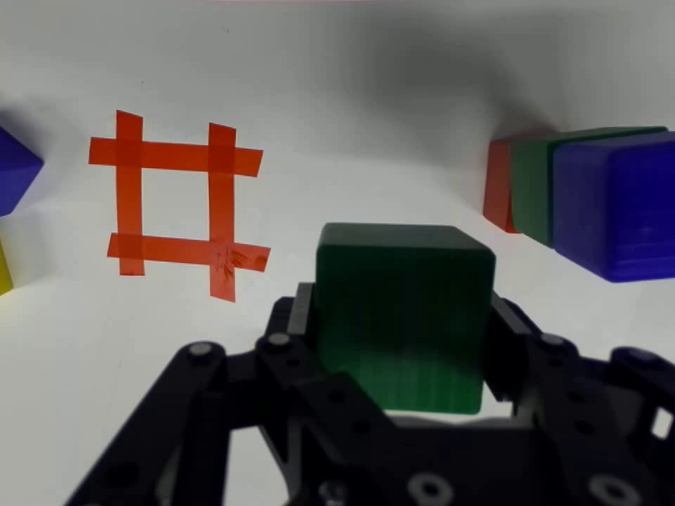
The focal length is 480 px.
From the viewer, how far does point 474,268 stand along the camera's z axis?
0.466 feet

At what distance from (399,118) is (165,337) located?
23.0cm

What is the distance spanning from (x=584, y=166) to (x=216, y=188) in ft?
0.73

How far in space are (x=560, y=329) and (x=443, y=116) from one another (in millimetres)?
170

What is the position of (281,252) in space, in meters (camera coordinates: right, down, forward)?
(-0.040, 0.000, 0.336)

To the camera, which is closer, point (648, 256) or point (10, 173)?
point (648, 256)

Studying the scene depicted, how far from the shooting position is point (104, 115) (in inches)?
12.27

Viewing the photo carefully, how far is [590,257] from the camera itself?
194mm

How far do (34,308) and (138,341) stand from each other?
0.272 ft

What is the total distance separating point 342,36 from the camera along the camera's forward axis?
0.983 ft

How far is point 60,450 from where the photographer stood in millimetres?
382

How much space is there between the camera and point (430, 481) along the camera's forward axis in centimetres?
7.3

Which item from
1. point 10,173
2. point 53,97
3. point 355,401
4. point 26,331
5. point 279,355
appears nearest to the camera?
point 355,401

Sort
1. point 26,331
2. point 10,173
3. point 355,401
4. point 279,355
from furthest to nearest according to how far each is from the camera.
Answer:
point 26,331
point 10,173
point 279,355
point 355,401

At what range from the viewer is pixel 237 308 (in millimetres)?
347

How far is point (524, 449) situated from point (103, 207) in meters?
0.32

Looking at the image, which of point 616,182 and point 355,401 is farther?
point 616,182

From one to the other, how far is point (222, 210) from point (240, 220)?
0.01m

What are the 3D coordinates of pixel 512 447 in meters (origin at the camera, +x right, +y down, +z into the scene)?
(0.031, 0.034, 0.088)

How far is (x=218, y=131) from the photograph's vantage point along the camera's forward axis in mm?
314

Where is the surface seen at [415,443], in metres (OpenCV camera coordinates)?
(0.013, 0.033, 0.085)

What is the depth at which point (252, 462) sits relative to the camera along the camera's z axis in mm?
380

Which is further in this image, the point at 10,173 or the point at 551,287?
the point at 551,287
